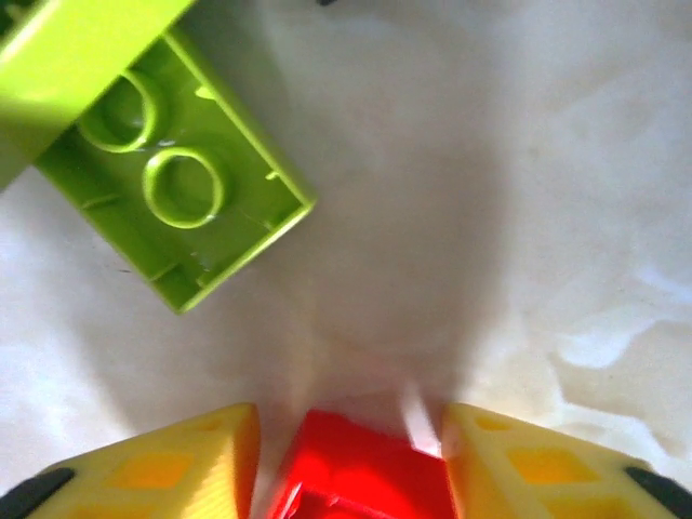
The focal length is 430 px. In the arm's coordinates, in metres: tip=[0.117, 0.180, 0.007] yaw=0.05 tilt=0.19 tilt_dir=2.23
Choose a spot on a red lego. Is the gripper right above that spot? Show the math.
Red lego: pixel (344, 470)
Where the gripper would land: (349, 424)
Offset right in the image ≈ 0.001 m
Offset up in the image ≈ -0.001 m
Image right, in the arm's axes = (cos(yaw), sin(yaw)) = (cos(0.05), sin(0.05)) = (0.999, 0.050)
Image up, in the arm's axes = (-sin(yaw), cos(yaw)) = (-0.050, 0.999)
Move = offset right · image right + offset up · image up = 0.001 · (0.999, 0.050) + (-0.001) · (-0.050, 0.999) = (0.001, -0.001) m
New position = tip + move = (0.117, 0.180) + (0.001, -0.001) = (0.118, 0.179) m
Distance to move = √(0.001² + (-0.001)²) = 0.001 m
Lined up (within 0.02 m)? 0.001 < 0.02, so yes
